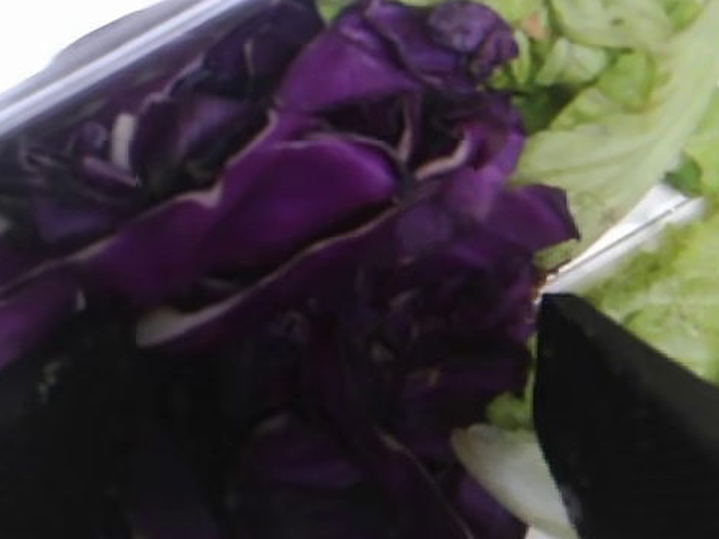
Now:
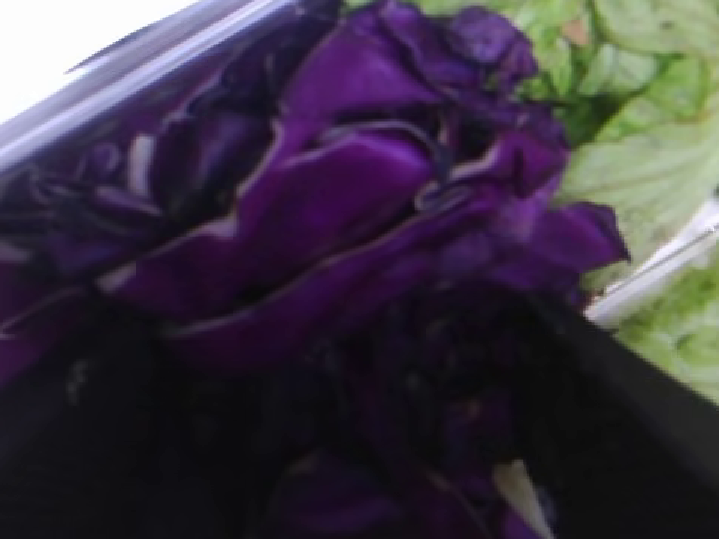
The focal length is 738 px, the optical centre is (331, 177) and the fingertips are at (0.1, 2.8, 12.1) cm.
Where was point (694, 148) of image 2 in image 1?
[640, 137]
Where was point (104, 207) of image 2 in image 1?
[89, 176]
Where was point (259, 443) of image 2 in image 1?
[230, 404]
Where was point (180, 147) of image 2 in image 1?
[159, 126]
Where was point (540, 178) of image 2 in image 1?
[499, 162]
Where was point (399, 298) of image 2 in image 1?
[366, 270]
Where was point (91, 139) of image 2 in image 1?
[80, 117]
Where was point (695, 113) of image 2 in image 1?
[641, 104]
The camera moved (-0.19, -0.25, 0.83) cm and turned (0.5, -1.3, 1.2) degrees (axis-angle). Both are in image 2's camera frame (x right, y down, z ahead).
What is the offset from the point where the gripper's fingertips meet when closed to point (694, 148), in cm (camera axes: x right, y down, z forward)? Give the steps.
Match in image 1: (640, 137)
Lens distortion: small
With the camera's turn undone = (640, 137) rotated by (-0.5, 1.3, -1.2) degrees = (659, 136)
Parallax in x = 659 - 694 = -35 px
Pixels from centre = 659 - 331 = 328 px
Depth = (focal length · move right - pixels from centre · move ahead) / parallax = (738 · (-0.19) - 328 · 0.83) / (-35) = (-140.22 - 272.24) / (-35) = -412.46 / (-35) = 11.8 cm
Right of the camera = (x - centre x) · depth / focal length = (694 - 331) · 11.8 / 738 = 5.8 cm
Down from the camera = (y - centre y) · depth / focal length = (148 - 177) · 11.8 / 738 = -0.5 cm
From the fingertips = (right, down, depth) - fingertips = (5.8, -0.5, 11.8) - (0.1, 2.8, 12.1) = (5.7, -3.3, -0.3) cm
Between the fingers? no
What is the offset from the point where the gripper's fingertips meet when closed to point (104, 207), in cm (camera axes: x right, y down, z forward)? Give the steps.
Match in image 1: (89, 176)
Lens distortion: small
With the camera's turn undone = (89, 176) rotated by (-0.5, 1.3, -1.2) degrees = (107, 187)
Parallax in y = 187 - 207 = -20 px
Pixels from centre = 187 - 177 = 10 px
Depth = (focal length · move down - pixels from centre · move ahead) / parallax = (738 · (-0.25) - 10 · 0.83) / (-20) = (-184.5 - 8.3) / (-20) = -192.8 / (-20) = 9.6 cm
Right of the camera = (x - centre x) · depth / focal length = (104 - 331) · 9.6 / 738 = -3.0 cm
Down from the camera = (y - centre y) · depth / focal length = (207 - 177) · 9.6 / 738 = 0.4 cm
From the fingertips = (right, down, depth) - fingertips = (-3.0, 0.4, 9.6) - (0.1, 2.8, 12.1) = (-3.1, -2.4, -2.5) cm
Between the fingers? no
